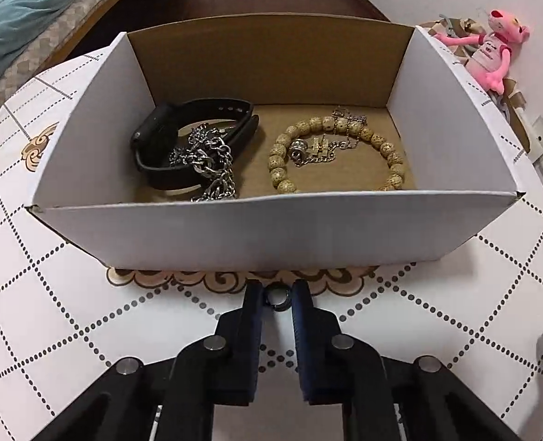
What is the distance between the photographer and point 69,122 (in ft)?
0.30

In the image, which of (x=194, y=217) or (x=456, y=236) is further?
(x=456, y=236)

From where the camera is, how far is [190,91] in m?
0.17

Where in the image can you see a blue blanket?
(9, 33)

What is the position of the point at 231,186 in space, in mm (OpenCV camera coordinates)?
(-21, -18, 148)

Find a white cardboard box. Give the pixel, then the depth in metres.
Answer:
(255, 228), 0.088 metres

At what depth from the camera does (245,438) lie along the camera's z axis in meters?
0.10

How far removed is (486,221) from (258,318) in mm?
97

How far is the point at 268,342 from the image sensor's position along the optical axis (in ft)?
0.40

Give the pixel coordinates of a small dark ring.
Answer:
(278, 298)

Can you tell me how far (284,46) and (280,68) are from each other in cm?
1.6

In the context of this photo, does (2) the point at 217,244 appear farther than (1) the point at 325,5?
No

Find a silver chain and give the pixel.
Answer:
(213, 167)

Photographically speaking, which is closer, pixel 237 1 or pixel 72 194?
pixel 72 194

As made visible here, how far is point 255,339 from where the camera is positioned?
0.09 metres

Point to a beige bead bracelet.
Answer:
(338, 149)

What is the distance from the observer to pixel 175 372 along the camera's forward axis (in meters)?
0.06

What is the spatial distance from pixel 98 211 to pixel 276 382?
0.10 metres

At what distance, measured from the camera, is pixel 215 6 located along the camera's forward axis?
4.046 feet

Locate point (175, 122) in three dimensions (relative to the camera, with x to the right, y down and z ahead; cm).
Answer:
(-5.8, -5.8, 15.7)

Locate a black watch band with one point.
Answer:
(190,130)

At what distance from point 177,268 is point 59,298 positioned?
82 mm

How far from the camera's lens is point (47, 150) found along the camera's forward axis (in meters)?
0.08
